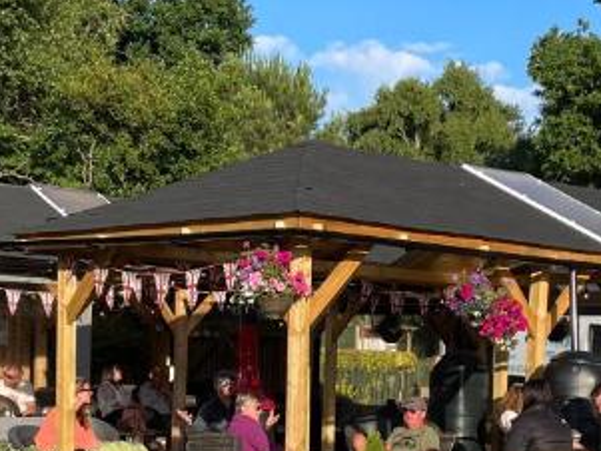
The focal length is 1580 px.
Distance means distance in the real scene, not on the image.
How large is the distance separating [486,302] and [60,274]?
395 cm

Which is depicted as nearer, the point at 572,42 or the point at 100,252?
the point at 100,252

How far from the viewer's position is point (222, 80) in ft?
115

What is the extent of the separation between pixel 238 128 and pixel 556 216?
24452mm

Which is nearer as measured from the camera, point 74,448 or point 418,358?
point 74,448

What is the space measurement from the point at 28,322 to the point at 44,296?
8.36 feet

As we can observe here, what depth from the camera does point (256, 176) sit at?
1259 cm

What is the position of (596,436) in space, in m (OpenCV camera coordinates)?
(2.33, 1.66, 12.34)

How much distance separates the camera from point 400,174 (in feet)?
44.9

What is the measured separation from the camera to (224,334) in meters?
24.0

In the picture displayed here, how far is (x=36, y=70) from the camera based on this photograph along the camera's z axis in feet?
93.7

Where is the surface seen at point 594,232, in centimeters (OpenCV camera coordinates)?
(273, 7, 1456)

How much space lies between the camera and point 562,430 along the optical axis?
9.68 meters

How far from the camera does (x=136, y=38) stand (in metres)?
46.0

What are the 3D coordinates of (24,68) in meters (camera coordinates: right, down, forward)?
(-4.89, -2.79, 28.42)

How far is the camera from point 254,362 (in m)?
17.8

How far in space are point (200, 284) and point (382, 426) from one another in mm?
2654

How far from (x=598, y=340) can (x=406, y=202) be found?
411 inches

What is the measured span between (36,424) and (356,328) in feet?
84.1

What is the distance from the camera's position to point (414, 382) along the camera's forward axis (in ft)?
91.9

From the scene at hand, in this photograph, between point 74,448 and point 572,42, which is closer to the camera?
point 74,448
